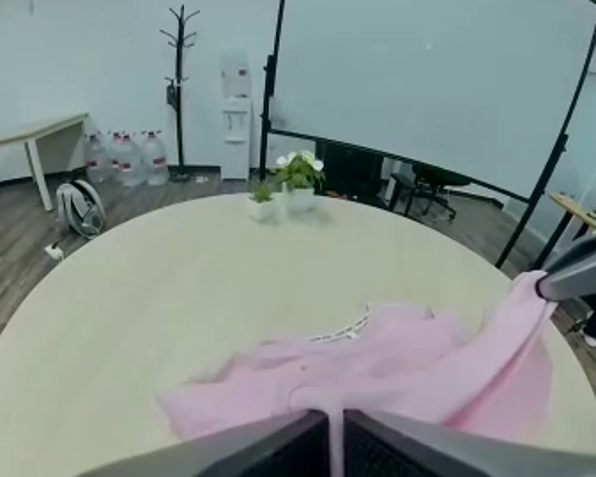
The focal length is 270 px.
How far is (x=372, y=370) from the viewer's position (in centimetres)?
28.4

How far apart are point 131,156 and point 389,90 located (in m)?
2.648

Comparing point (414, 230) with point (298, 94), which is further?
point (298, 94)

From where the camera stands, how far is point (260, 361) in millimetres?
290

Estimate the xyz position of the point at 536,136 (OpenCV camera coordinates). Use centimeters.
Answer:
(90.1, -43.5, 78.8)

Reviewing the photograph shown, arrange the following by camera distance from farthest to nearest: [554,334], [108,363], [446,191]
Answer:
[446,191], [554,334], [108,363]

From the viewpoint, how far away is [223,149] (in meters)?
2.805

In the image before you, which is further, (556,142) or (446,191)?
(446,191)

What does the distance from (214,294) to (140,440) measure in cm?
23.1

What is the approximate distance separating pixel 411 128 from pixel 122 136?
2870 mm

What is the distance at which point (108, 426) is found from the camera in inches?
8.21

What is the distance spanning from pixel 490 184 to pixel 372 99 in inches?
23.33

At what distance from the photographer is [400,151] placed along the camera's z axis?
40.78 inches

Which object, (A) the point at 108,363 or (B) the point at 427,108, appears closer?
(A) the point at 108,363

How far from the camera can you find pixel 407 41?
2.743ft

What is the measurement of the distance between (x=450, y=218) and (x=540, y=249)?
4.132 ft

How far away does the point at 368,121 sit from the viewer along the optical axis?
102.8cm

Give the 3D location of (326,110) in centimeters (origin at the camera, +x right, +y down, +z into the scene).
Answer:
(10.7, -53.2, 106.9)

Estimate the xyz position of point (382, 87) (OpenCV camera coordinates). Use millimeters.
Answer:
(310, -592, 948)

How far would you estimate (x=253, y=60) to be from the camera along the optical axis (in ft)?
8.124

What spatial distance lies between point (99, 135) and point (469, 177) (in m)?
3.414

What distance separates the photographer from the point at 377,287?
45.4 cm

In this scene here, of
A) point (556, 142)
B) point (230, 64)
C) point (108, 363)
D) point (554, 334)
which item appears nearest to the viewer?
point (108, 363)
